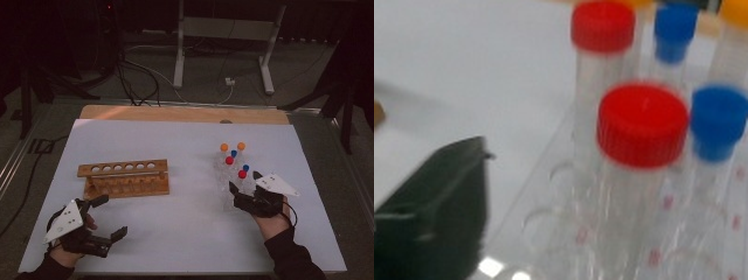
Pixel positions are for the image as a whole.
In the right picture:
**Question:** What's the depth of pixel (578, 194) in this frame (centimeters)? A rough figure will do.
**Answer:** 15 cm

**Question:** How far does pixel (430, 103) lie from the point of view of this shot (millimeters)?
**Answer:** 303 mm

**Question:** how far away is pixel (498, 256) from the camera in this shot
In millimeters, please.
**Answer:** 130 mm

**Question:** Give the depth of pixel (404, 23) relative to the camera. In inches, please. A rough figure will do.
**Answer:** 16 in

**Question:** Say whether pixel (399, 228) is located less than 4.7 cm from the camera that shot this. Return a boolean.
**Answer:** False

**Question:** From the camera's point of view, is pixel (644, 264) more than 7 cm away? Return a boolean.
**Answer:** True

